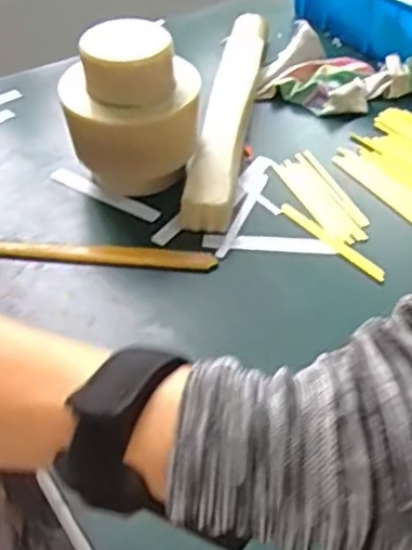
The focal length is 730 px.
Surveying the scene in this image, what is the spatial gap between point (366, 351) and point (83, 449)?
10.3cm

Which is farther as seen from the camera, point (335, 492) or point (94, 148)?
point (94, 148)

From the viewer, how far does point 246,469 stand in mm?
239

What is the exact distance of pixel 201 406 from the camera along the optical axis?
0.250m

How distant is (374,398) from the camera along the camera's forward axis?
0.789 ft

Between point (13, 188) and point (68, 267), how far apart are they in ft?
0.370

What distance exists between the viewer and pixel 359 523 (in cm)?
22.9

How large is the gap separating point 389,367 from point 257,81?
1.743 ft

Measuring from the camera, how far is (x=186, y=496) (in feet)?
0.796

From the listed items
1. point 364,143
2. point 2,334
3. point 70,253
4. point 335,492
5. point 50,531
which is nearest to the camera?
point 335,492

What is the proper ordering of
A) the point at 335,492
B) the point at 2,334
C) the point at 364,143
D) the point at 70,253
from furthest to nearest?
1. the point at 364,143
2. the point at 70,253
3. the point at 2,334
4. the point at 335,492

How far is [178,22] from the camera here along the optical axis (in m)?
0.892

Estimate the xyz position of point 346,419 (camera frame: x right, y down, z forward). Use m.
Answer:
(0.045, 0.046, 0.234)

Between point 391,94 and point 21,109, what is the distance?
37.0 cm

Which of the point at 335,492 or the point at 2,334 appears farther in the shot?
the point at 2,334

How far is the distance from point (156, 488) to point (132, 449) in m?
0.015

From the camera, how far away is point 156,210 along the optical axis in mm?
610

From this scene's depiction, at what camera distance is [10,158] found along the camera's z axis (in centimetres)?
65.7

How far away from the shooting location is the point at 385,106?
72.4 centimetres

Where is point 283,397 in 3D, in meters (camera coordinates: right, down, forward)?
(0.026, 0.041, 0.249)

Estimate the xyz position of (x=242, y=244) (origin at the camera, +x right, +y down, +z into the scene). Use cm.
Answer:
(2.9, -2.5, 58.1)

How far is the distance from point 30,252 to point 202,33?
0.463 meters
